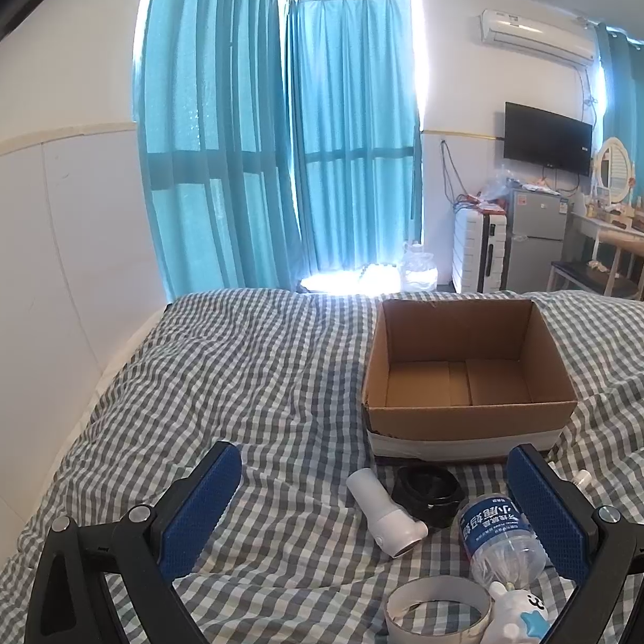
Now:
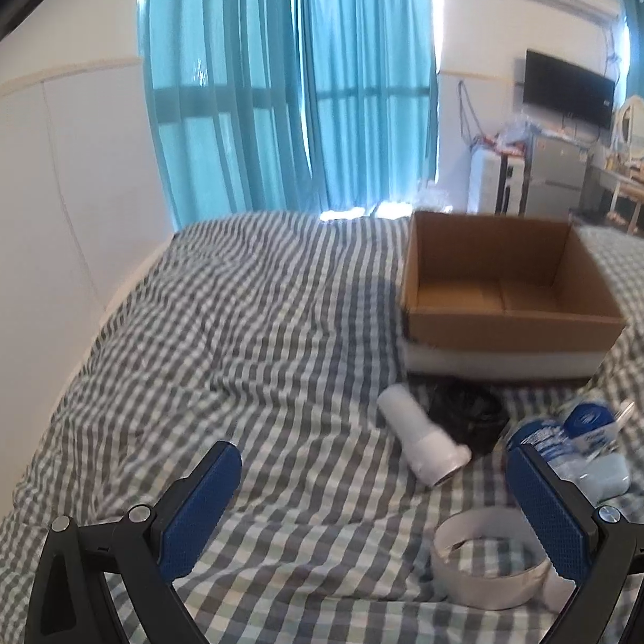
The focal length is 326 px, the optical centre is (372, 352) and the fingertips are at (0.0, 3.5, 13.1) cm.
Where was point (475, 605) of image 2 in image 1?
out of view
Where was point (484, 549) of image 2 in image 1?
[437, 611]
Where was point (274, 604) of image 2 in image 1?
out of view
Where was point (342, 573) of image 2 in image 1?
[307, 627]
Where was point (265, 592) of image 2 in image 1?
[245, 639]
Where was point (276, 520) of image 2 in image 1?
[257, 582]
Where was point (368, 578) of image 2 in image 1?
[329, 632]
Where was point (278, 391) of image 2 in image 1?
[260, 472]
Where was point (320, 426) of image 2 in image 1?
[295, 505]
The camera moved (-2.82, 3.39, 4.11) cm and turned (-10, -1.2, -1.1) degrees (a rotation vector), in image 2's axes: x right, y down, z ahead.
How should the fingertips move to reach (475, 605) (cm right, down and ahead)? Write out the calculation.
In image 1: out of view, so can't triangulate
Depth: about 14.7 cm
Right of the camera: about 6.3 cm
Down from the camera: about 15.5 cm
Offset = (right, down, depth) - fingertips = (6.3, 15.5, 14.7) - (0.0, 3.5, 13.1) = (6.3, 12.0, 1.6) cm
Between the fingers? no
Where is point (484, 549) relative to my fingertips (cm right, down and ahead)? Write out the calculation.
In image 1: (437, 611)
Lens distortion: too large to triangulate
Depth: about 20.1 cm
Right of the camera: about 8.4 cm
Down from the camera: about 14.8 cm
Offset = (right, down, depth) - fingertips = (8.4, 14.8, 20.1) - (0.0, 3.5, 13.1) = (8.4, 11.3, 7.0) cm
Between the fingers? no
